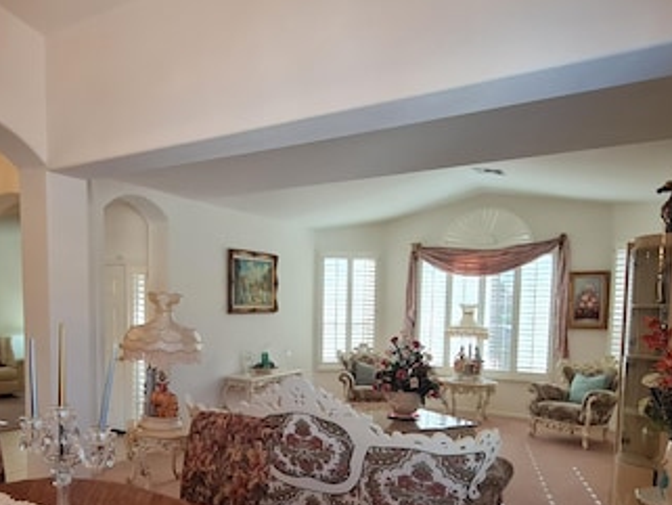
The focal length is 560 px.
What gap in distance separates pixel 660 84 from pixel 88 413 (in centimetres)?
388

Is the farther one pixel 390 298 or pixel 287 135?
pixel 390 298

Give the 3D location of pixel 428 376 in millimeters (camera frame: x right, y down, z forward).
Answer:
(749, 1071, 4846)

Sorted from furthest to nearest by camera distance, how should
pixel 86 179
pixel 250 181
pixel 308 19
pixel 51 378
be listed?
pixel 250 181, pixel 51 378, pixel 86 179, pixel 308 19

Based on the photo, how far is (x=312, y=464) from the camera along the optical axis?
316 cm

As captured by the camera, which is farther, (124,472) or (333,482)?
(124,472)

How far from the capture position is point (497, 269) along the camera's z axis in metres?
8.21

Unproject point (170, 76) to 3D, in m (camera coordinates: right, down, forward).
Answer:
(-0.90, -0.91, 3.08)

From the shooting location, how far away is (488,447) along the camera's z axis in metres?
2.89

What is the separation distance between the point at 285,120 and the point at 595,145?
8.26ft

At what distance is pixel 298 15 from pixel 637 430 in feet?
11.4

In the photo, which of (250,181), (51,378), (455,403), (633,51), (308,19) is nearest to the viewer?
(633,51)

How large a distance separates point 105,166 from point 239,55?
115cm

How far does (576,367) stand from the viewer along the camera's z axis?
7172 mm

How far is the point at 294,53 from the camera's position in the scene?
8.96ft

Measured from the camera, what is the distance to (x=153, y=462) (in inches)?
187

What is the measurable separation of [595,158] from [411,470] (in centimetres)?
361

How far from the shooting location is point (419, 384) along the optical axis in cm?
475

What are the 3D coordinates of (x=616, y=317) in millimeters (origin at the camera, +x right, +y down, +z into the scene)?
(3380, 882, 7571)

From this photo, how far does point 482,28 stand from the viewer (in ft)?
7.80

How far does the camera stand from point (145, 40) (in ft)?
10.4

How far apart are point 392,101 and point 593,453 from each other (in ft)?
16.9

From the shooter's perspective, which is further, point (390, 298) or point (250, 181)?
point (390, 298)
